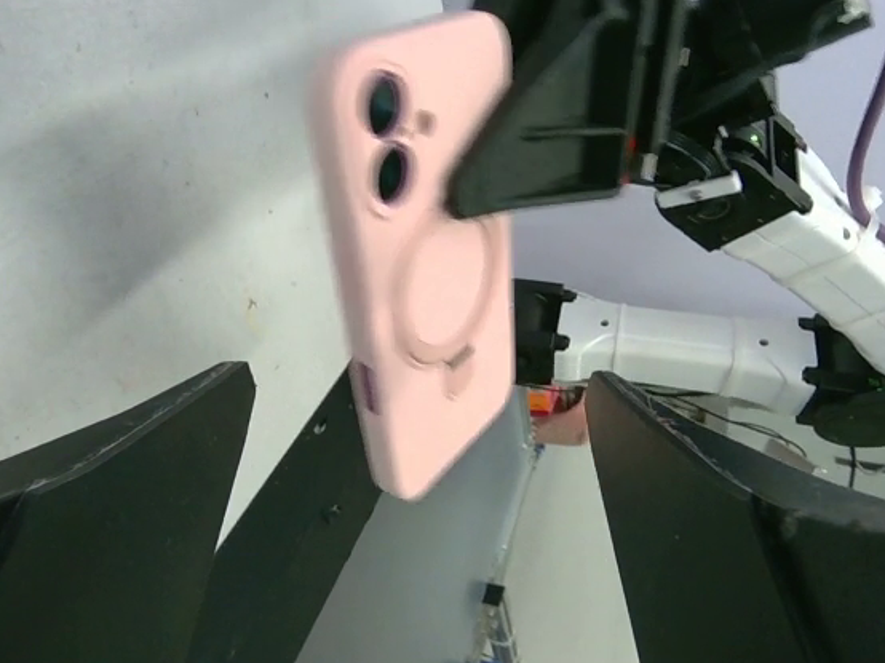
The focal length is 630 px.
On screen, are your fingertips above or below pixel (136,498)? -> Above
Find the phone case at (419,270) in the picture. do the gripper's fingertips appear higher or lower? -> Lower
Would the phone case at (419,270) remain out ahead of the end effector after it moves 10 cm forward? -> No
